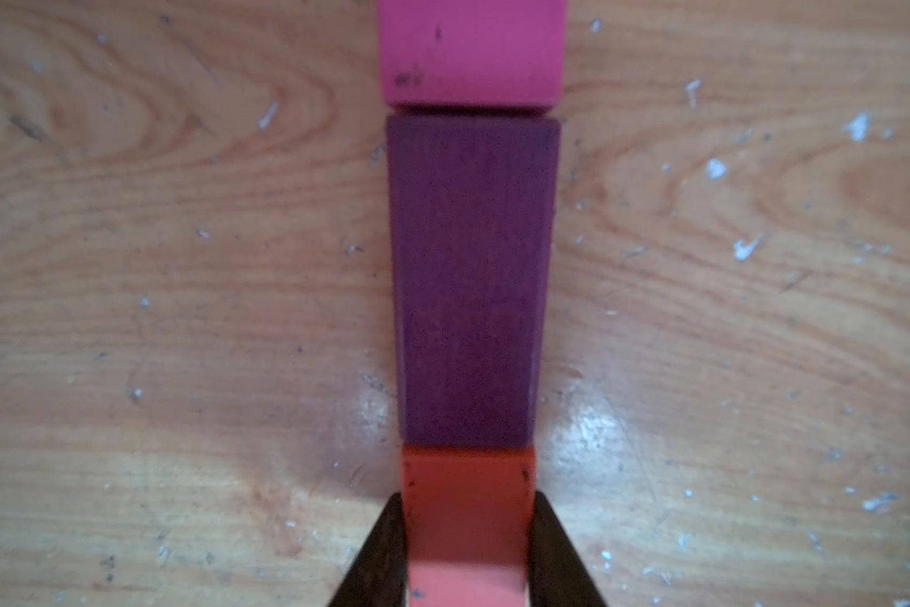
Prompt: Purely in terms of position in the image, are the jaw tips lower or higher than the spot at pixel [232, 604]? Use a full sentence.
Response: The jaw tips are higher in the image.

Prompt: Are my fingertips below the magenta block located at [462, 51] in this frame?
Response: Yes.

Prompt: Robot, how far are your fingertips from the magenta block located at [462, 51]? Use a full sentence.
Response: The Euclidean distance from the gripper fingertips to the magenta block located at [462, 51] is 0.096m.

